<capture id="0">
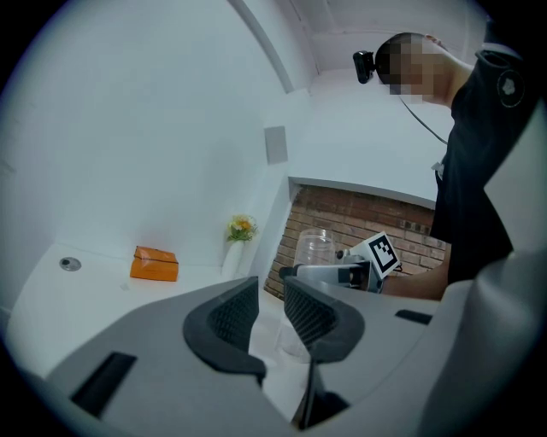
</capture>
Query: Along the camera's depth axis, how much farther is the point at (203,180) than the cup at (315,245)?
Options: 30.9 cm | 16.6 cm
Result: 30.9 cm
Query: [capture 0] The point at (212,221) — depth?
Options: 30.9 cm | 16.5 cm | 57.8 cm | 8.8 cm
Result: 57.8 cm
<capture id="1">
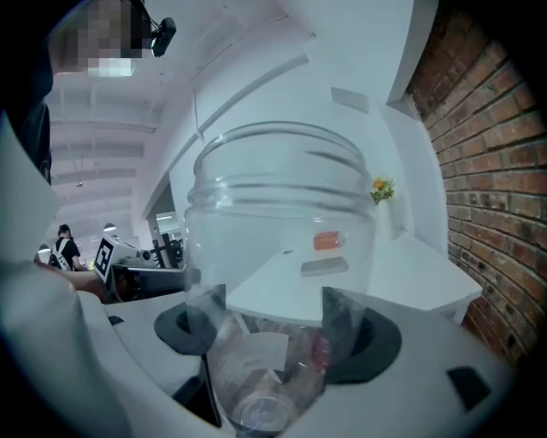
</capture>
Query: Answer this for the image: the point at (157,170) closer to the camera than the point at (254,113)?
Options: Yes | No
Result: No
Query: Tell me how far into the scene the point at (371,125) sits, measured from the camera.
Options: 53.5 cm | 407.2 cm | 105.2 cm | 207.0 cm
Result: 53.5 cm
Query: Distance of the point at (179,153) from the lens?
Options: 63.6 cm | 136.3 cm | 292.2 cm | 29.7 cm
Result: 136.3 cm
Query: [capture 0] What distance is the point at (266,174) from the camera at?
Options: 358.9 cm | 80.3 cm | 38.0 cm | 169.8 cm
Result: 80.3 cm
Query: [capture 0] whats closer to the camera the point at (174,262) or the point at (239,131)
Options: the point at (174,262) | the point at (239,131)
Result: the point at (174,262)
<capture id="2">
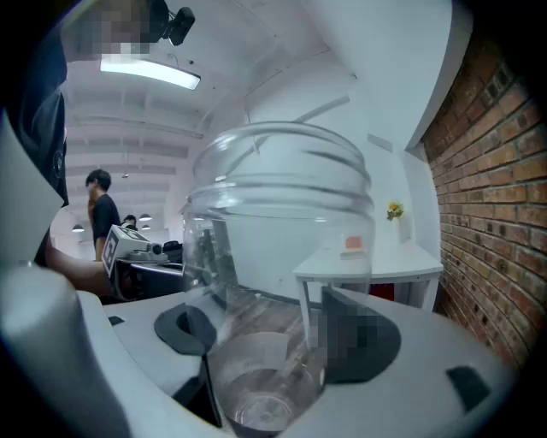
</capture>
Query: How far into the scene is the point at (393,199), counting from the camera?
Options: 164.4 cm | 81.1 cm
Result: 81.1 cm
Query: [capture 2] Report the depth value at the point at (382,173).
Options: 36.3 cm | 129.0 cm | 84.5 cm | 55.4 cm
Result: 84.5 cm
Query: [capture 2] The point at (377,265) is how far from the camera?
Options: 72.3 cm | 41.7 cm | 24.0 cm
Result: 72.3 cm
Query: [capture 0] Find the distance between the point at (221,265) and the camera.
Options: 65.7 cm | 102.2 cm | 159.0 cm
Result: 65.7 cm
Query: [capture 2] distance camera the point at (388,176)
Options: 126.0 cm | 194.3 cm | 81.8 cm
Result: 81.8 cm
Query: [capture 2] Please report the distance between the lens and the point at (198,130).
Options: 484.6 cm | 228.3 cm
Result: 228.3 cm
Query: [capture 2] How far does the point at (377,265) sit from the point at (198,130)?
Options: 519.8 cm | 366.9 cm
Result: 366.9 cm
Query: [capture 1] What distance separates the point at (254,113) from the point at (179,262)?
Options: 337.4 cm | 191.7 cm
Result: 337.4 cm
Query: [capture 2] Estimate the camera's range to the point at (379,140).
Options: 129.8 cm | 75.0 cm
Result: 75.0 cm
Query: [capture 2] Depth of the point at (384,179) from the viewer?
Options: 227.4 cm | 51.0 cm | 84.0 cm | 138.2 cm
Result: 84.0 cm
